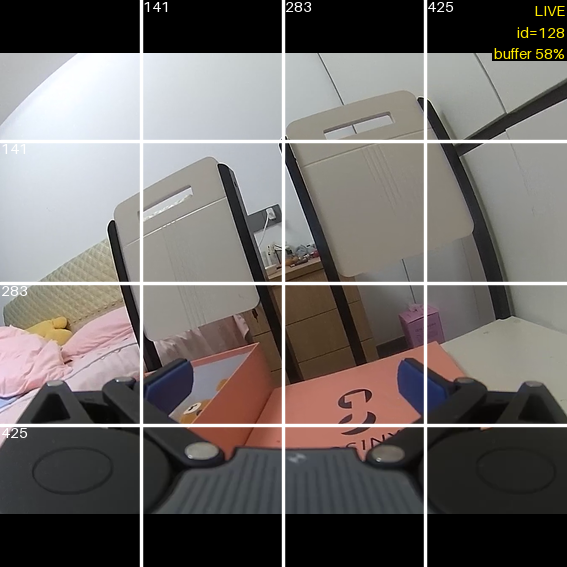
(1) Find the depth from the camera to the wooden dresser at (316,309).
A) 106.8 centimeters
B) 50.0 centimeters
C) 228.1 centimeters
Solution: A)
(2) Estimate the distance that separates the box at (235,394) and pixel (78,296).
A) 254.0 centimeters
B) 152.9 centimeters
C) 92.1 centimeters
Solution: B)
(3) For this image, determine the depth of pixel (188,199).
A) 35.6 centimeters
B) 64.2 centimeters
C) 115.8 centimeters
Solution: B)
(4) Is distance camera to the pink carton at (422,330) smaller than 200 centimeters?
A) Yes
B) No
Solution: A)
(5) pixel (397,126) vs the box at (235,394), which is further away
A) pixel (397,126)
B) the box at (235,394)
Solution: A)
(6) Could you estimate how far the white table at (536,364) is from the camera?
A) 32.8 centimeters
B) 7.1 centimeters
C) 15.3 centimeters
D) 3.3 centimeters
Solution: A)
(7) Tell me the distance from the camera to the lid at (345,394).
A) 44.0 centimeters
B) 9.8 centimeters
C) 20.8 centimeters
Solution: A)
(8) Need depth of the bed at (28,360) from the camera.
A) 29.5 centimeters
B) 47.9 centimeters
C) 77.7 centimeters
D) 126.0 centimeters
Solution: C)
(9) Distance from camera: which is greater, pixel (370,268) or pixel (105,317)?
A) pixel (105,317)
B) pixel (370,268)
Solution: A)
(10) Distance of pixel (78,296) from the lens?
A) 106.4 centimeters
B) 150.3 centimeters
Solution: B)
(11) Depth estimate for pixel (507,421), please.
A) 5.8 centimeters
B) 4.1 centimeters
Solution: A)
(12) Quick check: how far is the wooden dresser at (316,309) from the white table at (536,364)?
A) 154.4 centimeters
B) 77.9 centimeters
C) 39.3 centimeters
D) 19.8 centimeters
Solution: B)
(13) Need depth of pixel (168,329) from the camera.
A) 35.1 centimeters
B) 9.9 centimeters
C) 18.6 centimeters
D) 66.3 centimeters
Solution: D)
